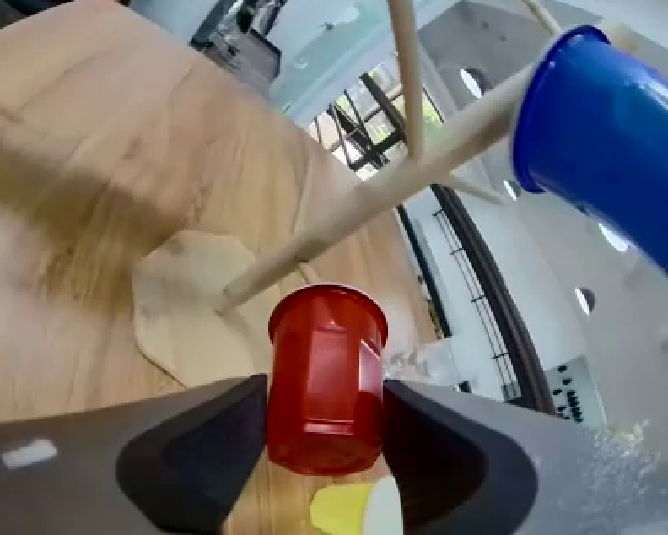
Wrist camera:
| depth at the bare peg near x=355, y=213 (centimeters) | 13.2 |
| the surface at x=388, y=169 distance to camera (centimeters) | 11.8 |
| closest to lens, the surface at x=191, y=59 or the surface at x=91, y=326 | surface at x=91, y=326 |
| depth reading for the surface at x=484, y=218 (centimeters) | 629.8 |
